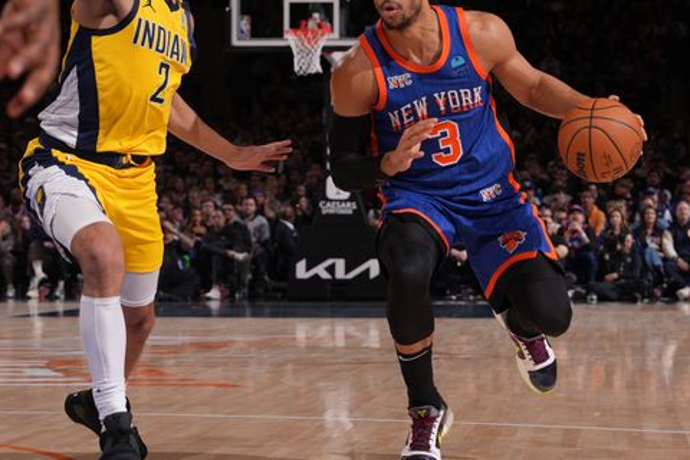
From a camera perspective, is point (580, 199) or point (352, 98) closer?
point (352, 98)

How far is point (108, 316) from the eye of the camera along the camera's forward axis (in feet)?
15.5

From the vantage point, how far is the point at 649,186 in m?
17.6

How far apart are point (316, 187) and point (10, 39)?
16055mm

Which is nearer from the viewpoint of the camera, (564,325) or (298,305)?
(564,325)

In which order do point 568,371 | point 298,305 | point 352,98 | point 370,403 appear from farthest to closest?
1. point 298,305
2. point 568,371
3. point 370,403
4. point 352,98

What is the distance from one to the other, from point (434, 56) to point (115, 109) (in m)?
1.16

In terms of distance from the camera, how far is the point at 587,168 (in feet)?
16.4

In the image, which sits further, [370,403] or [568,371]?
[568,371]

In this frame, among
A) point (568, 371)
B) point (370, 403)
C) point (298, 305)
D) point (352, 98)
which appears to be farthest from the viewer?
point (298, 305)

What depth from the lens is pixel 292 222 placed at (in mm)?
16914

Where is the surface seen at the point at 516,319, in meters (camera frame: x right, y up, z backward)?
(0.65, -0.34, -5.27)

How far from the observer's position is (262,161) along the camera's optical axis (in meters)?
5.34

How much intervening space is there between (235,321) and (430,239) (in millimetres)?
8149

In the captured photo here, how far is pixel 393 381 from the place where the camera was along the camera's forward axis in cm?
762

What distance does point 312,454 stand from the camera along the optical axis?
506 cm

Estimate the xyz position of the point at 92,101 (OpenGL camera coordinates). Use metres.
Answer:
(-0.89, 0.46, -4.92)

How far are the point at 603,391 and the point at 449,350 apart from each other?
8.37 ft

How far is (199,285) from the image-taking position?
16.7 meters

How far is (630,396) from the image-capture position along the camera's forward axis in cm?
686

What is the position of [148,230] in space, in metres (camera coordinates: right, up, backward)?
(-0.72, 0.00, -5.11)

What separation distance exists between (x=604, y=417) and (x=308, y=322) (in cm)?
677

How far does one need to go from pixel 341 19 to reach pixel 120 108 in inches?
397
